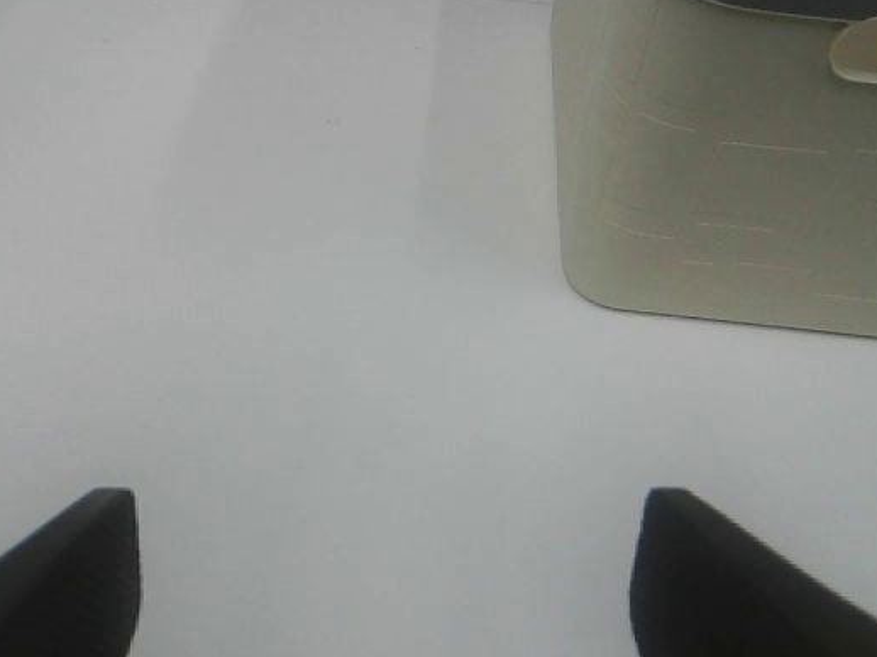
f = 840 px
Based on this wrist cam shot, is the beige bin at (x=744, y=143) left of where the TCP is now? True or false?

false

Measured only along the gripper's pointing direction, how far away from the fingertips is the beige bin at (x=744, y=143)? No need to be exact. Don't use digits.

two hundred seventy-three millimetres

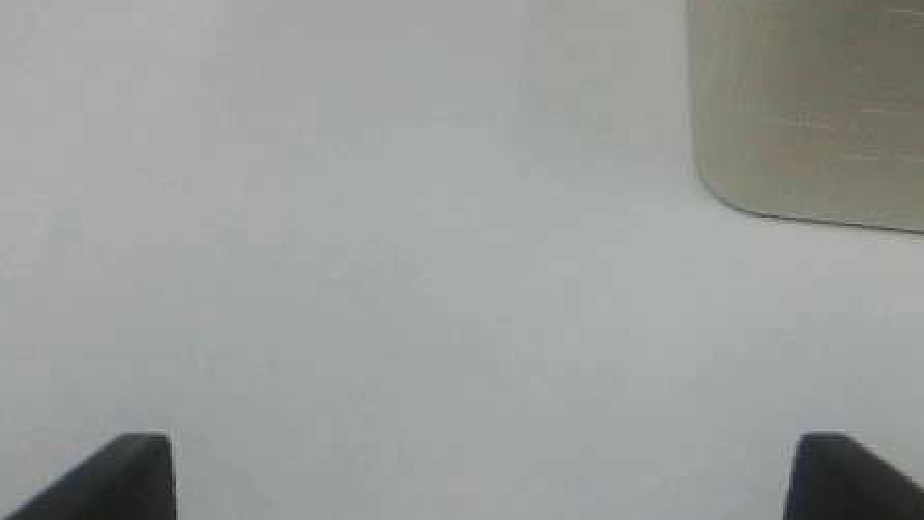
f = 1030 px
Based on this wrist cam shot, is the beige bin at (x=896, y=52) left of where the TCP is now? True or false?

false

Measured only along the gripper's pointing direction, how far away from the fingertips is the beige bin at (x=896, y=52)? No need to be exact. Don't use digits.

two hundred eighty-four millimetres

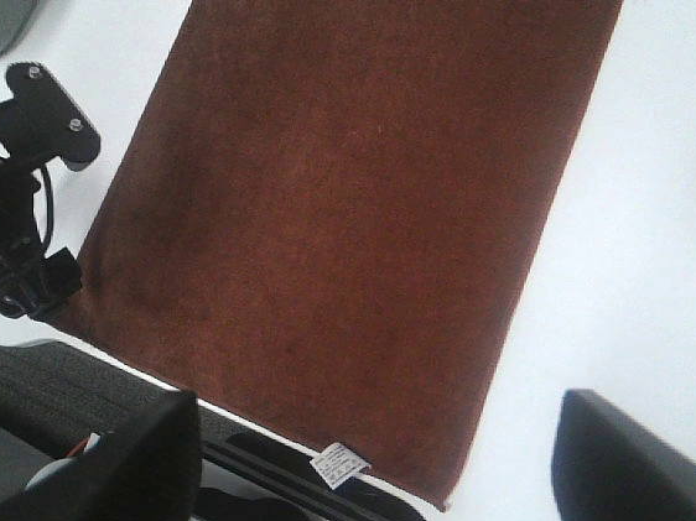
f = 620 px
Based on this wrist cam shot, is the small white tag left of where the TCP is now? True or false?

true

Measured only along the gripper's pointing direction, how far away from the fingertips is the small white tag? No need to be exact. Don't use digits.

two hundred forty-seven millimetres

